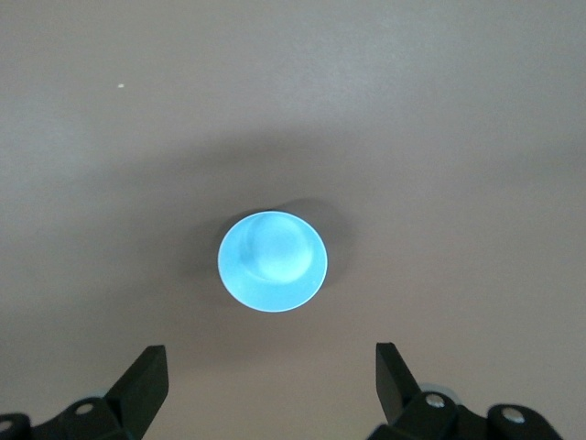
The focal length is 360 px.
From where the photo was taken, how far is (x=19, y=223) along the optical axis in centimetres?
42.2

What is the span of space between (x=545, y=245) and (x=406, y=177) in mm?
197

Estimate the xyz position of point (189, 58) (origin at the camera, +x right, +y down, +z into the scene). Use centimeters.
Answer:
(-11.0, -17.1, 36.9)

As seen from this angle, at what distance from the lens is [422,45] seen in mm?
365

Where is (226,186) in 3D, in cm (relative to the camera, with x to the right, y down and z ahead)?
(-7.9, -4.0, 40.9)

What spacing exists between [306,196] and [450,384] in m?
0.34

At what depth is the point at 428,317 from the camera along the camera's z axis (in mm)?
459

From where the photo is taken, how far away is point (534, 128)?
0.39 meters

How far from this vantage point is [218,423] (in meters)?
0.51

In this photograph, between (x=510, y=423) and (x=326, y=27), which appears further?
(x=326, y=27)

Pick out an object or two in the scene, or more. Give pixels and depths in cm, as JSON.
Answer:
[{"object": "light blue bowl", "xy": [271, 261], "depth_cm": 42.9}]

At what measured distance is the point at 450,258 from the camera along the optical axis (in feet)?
1.43

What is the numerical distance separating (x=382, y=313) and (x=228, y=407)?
10.09 inches

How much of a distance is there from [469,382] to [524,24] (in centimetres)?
44.5

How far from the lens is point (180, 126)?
389 mm

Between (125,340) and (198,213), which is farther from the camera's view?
(125,340)

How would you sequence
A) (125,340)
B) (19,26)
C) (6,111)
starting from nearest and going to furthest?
(19,26) < (6,111) < (125,340)

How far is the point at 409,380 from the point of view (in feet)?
0.38
